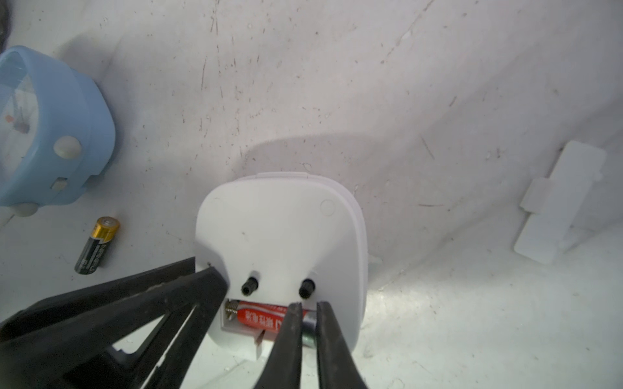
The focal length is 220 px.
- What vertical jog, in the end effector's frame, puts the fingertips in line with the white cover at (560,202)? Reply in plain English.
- The up/down move of the end effector in its own frame that lines it up with the white cover at (560,202) is 3.4 cm up.
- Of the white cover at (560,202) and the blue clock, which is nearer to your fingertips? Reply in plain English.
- That would be the white cover.
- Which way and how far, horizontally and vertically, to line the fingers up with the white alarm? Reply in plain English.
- Needs 1.4 cm to the left and 2.2 cm up to point at the white alarm.
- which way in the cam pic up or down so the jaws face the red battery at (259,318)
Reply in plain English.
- Down in the wrist-cam view.
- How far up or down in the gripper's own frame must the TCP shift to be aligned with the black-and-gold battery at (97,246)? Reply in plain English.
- The gripper's vertical error to the black-and-gold battery at (97,246), expressed in its own frame, is 2.7 cm down.
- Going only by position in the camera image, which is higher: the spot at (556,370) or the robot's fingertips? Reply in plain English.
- In the camera image, the robot's fingertips appear higher than the spot at (556,370).
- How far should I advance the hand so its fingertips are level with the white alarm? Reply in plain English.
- About 2.2 cm, forward only.
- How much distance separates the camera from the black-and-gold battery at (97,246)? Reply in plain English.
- It's 17.4 cm away.
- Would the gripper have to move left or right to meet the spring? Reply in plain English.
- Left, as far as I can tell.
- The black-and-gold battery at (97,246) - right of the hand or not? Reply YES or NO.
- NO
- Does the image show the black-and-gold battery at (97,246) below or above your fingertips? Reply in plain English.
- In the image, the black-and-gold battery at (97,246) is above the fingertips.
